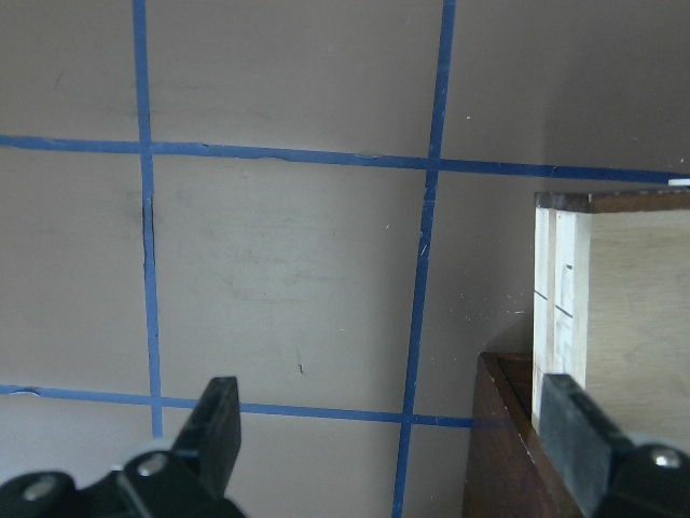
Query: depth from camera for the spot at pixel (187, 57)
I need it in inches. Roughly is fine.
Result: 16 in
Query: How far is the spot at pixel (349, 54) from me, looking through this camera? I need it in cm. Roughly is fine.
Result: 40 cm
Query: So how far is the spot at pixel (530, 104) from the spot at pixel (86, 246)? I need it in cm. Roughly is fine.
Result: 39 cm
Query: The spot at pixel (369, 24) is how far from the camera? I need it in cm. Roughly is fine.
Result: 39 cm
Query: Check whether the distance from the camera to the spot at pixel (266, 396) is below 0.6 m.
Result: yes
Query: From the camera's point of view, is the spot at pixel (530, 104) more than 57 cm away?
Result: no
